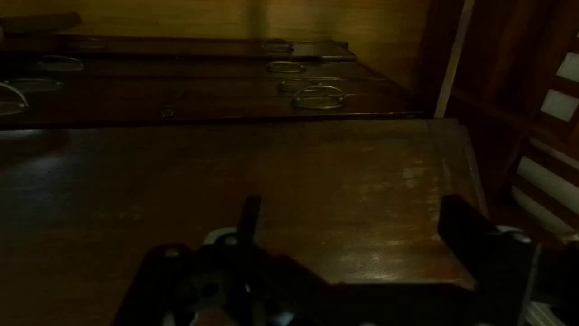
Prompt: How do the rail @ 452,59 and the point at 354,294 compare, which is closer to the camera?
Response: Looks like the point at 354,294.

Prompt: Can you tell me which is farther away, the point at 504,209 or the point at 421,192?
Response: The point at 504,209 is further.

Prompt: Which one is deeper in the image, the point at 113,170 or the point at 468,50?
Response: The point at 468,50 is more distant.

Prompt: What's the distance to the point at 348,60 from the camera position? Round it.
Response: 38 inches.

Prompt: What's the distance from my viewpoint to the point at 195,156? Round it.
Response: Close to 18 inches.

